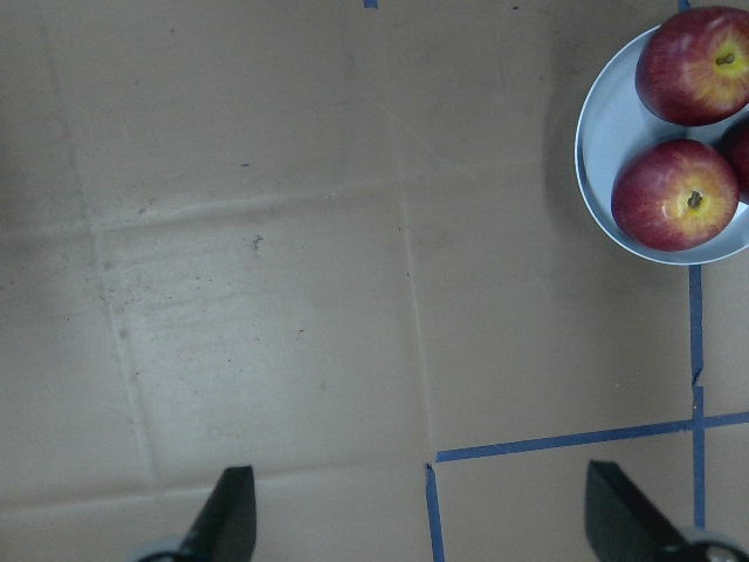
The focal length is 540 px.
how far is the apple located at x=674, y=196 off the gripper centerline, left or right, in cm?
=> 18.7cm right to line up with the apple located at x=674, y=196.
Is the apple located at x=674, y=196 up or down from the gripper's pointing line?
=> To aim directly at the apple located at x=674, y=196, the end effector must shift, in its own frame, up.
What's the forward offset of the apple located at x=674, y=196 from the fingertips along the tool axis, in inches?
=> Around 8.6in to go.
